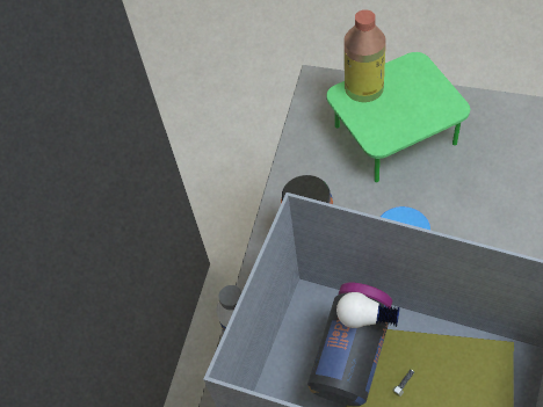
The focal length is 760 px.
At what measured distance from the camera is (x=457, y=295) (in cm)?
99.7

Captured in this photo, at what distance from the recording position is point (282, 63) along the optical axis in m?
2.555

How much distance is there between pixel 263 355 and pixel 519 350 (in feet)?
1.174

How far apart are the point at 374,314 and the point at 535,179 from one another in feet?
1.486

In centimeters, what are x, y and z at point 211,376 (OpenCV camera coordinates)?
(-6.6, 19.1, 83.7)

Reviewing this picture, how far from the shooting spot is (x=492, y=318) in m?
1.013

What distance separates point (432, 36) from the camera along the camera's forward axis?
2.566m

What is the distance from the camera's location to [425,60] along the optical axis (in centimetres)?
124.5

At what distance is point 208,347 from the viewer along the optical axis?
2002 mm

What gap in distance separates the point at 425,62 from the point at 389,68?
6.1 cm

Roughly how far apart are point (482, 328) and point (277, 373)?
0.971 feet

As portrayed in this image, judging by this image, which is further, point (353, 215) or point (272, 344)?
point (272, 344)

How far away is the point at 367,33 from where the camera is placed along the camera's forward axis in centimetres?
111.0

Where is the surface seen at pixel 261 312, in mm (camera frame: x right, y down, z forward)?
(-13, 140, 971)

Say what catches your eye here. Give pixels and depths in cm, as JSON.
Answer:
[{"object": "jar", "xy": [348, 353], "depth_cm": 92.1}]

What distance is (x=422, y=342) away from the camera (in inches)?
39.51
